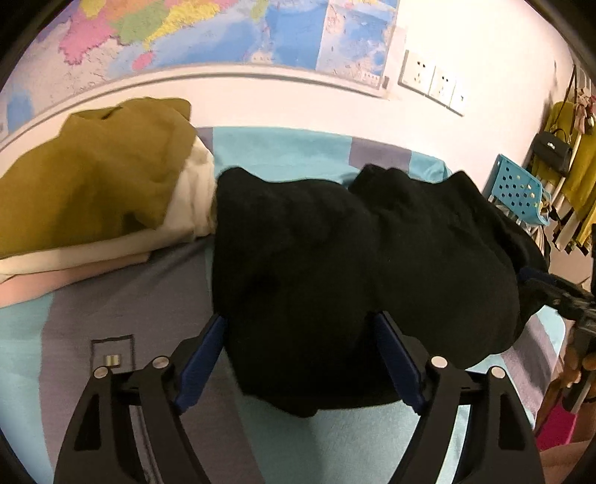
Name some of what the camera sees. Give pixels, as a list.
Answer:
- blue perforated chair (517, 185)
- map (223, 34)
- large black garment (354, 260)
- olive garment (94, 179)

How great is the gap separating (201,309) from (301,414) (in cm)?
9.7

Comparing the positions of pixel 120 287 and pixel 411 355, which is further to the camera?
pixel 120 287

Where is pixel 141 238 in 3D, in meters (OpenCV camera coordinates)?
(-0.116, -0.014, 0.141)

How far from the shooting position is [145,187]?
0.122 metres

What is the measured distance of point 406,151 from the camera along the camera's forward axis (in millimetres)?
439

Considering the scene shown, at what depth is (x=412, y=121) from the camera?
393 mm

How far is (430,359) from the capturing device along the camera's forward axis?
0.069 m

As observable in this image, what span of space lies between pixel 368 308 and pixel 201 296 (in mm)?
115

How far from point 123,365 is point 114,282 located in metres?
0.074

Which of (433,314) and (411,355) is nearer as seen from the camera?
(411,355)

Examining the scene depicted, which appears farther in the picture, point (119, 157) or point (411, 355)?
point (119, 157)

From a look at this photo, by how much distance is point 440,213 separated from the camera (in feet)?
0.721

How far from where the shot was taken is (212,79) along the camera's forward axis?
0.822ft

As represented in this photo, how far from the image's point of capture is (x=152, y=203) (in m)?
0.126

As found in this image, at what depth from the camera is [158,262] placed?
0.548 ft

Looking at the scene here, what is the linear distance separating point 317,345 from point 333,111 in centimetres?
38.9

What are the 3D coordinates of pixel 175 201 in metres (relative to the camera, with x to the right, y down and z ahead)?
(-0.100, -0.045, 0.164)
